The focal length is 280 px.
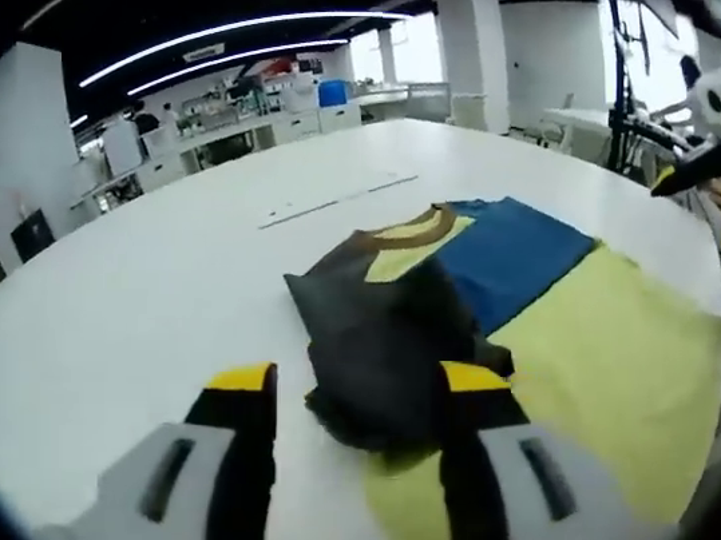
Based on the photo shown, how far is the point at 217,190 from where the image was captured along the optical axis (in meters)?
0.580

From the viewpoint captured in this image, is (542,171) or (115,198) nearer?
(542,171)

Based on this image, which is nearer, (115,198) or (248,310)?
(248,310)

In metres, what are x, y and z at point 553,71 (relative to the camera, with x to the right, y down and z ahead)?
(2.988, -2.924, 2.731)

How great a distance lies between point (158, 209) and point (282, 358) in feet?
1.998

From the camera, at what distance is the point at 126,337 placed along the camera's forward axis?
0.739 ft

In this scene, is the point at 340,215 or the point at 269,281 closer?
the point at 269,281

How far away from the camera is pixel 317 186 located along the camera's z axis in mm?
495

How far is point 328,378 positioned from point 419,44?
5.996 m

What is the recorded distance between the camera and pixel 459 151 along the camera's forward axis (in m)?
0.590

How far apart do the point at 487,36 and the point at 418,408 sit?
4603mm

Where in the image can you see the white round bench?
(113, 321)

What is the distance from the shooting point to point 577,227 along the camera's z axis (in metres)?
0.293

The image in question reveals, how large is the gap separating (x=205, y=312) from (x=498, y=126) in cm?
452.6

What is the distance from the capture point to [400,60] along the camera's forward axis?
4.648 metres

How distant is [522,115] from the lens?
3.612m

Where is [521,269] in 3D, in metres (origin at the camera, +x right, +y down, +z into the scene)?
(0.157, 0.002, 0.246)

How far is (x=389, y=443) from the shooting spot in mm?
138
